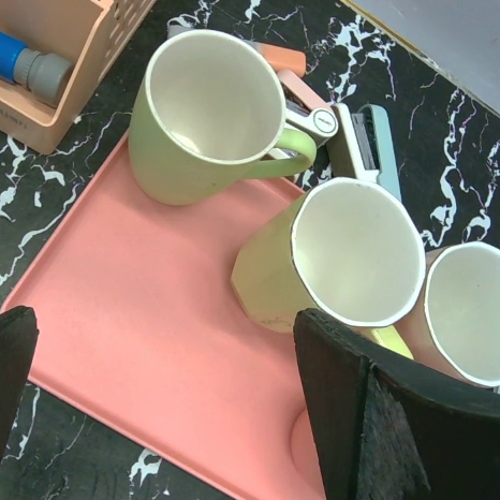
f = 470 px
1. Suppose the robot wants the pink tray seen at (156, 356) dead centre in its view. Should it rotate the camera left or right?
left
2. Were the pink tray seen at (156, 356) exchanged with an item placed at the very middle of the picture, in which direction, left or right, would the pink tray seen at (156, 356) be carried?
right
